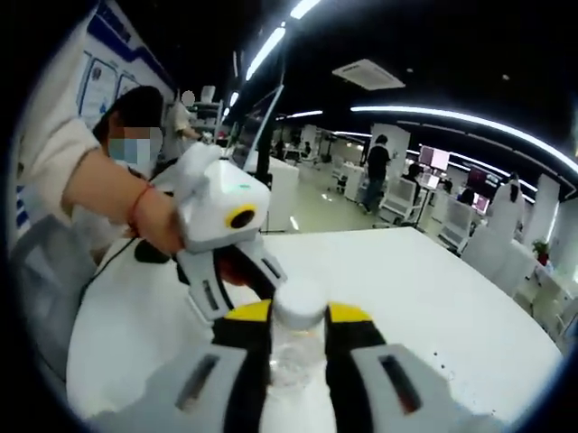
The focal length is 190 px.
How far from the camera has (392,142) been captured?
5.00 m

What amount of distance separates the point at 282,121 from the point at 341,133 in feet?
6.29

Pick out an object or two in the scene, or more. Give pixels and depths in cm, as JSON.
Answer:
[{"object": "cap", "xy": [299, 302], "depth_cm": 9.8}]

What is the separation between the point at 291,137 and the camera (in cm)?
568.4

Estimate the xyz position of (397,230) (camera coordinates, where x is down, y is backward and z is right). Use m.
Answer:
(0.046, -0.762, 0.449)

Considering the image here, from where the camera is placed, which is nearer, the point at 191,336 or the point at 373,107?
the point at 191,336

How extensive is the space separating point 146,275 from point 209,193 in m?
0.31

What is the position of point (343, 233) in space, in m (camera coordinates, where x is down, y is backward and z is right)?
(0.044, -0.636, 0.159)

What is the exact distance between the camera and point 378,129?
4.99 meters

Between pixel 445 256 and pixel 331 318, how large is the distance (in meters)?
0.78

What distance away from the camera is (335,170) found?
4984 mm

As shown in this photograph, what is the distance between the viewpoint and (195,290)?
0.422 feet

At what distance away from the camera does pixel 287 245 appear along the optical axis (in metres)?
0.50

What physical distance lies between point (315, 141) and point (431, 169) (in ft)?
12.29

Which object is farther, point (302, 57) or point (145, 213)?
point (302, 57)

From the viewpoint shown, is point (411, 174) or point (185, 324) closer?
point (185, 324)

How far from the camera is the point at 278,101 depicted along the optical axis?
1.205ft

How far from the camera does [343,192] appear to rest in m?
4.57
